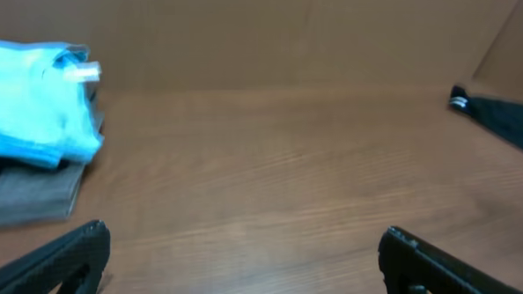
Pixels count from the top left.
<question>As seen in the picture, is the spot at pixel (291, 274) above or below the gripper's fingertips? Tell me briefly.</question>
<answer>In the picture, the spot at pixel (291, 274) is below the gripper's fingertips.</answer>
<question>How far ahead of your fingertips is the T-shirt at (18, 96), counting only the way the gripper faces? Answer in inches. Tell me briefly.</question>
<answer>The T-shirt at (18, 96): 10.3 in.</answer>
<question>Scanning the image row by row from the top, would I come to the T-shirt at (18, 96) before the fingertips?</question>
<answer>Yes.</answer>
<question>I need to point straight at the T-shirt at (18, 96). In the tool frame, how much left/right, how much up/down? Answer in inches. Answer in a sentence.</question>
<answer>Shift 11.1 in to the left and 1.4 in down.</answer>
